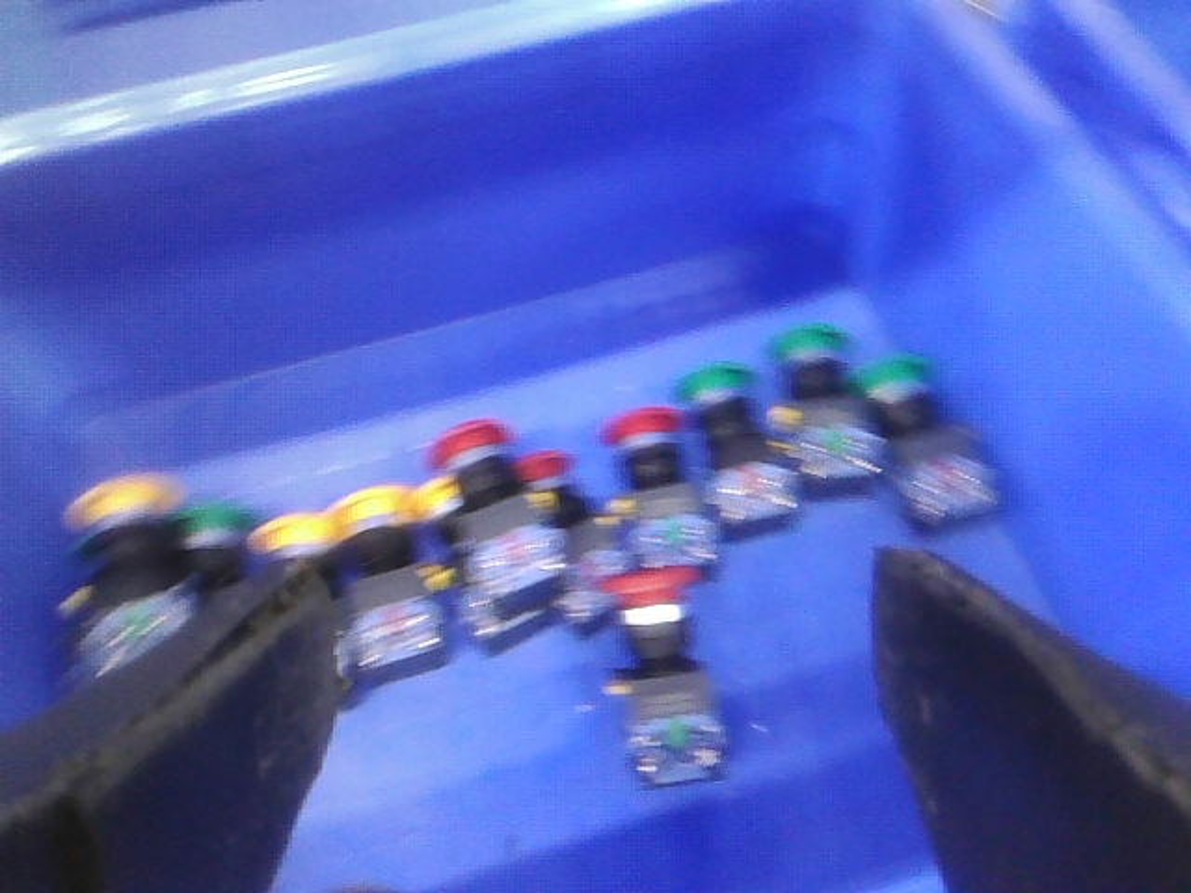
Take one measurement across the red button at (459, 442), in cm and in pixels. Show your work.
True span ≈ 3.3 cm
Opposite edges: (430, 454), (503, 425)
Span in pixels = √((503 − 430)² + (454 − 425)²) = 79 px
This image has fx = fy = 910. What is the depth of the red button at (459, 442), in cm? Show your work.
Distance from the camera = focal length × true span / span in pixels = 910 × 3.3 / 79 = 38.0 cm
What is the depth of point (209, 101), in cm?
33.6
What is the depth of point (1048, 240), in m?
0.328
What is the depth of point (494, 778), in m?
0.367
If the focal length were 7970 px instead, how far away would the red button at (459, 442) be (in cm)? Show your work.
Distance from the camera = focal length × true span / span in pixels = 7970 × 3.3 / 79 = 332.9 cm
